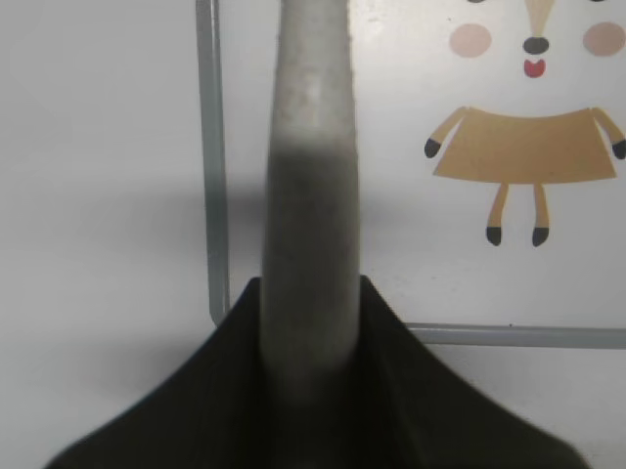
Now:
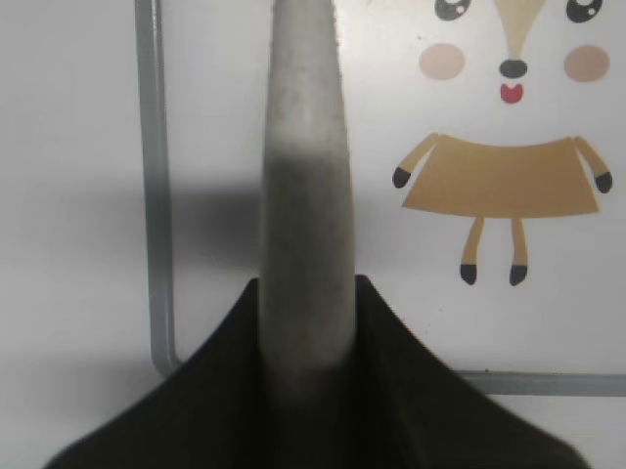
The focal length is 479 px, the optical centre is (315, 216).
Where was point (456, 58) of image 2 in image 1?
[483, 37]
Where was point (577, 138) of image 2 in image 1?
[595, 108]
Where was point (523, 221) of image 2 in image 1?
[545, 186]
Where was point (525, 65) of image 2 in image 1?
[547, 42]
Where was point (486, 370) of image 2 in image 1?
[510, 325]
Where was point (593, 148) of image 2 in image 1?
[610, 117]
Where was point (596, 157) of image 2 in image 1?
[613, 126]
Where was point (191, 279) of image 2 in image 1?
[242, 243]
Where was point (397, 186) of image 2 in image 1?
[428, 156]
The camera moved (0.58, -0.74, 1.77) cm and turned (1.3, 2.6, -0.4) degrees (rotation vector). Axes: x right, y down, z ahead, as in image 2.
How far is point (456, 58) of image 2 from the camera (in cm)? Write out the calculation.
Match in image 1: (483, 37)
Lens distortion: small
Without the rotation = (483, 37) rotated by (-1.3, -2.6, 0.4) degrees = (459, 53)
Shift in y = 53 − 58 = -5 px, too small to triangulate
Depth by eye ≈ 14.7 cm
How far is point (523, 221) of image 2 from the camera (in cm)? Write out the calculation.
Match in image 1: (545, 186)
Lens distortion: small
Without the rotation = (545, 186) rotated by (-1.3, -2.6, 0.4) degrees = (519, 199)
Shift in y = 199 − 221 = -22 px
Pixels from centre = 199 − 216 = -17 px
Depth = (focal length × move down − pixels from centre × move ahead) / shift = (479 × (-0.74) − (-17) × 1.77) / (-22) = (-354.46 − (-30.09)) / (-22) = -324.37 / (-22) = 14.7 cm
